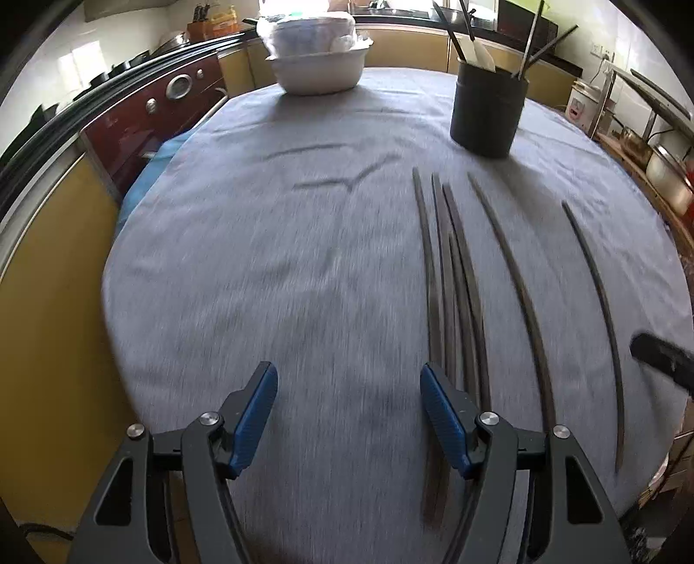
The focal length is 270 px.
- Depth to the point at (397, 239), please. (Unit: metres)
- Somewhere near 0.172 m.
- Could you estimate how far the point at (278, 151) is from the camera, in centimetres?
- That's 24.5 cm.
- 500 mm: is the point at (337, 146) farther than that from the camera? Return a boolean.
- false
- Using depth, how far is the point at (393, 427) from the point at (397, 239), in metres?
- Roughly 0.115 m.
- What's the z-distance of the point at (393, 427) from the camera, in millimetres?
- The point at (393, 427) sits about 116 mm away.
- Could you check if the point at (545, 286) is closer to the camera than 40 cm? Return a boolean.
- true
